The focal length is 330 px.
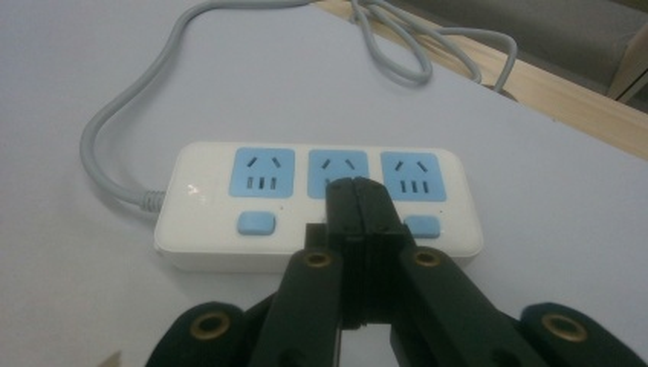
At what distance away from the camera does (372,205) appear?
97 millimetres

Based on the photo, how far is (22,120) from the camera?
0.236 metres

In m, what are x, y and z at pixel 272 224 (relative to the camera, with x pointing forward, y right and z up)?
(0.166, -0.025, -0.020)

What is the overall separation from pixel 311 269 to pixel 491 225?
176 millimetres

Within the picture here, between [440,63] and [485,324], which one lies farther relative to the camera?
[440,63]

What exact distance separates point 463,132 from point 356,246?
205 mm

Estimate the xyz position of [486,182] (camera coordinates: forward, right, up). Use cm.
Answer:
(22.7, 11.2, 0.0)

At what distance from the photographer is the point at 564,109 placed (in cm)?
30.6

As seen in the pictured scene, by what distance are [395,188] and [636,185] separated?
0.187 meters

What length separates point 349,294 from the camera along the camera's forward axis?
0.082 meters

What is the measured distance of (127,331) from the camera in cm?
16.3

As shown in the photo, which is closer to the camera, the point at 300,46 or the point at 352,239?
the point at 352,239

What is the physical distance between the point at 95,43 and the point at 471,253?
34.1 cm

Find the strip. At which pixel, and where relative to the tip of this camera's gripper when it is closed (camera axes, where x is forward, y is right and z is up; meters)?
(214,236), offset (0.050, -0.062, -0.019)

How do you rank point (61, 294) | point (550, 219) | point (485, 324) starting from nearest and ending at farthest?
point (485, 324)
point (61, 294)
point (550, 219)

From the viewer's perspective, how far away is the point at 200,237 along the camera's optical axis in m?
0.162

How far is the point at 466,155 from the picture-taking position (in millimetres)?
241

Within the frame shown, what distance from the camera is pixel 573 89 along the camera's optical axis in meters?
0.325
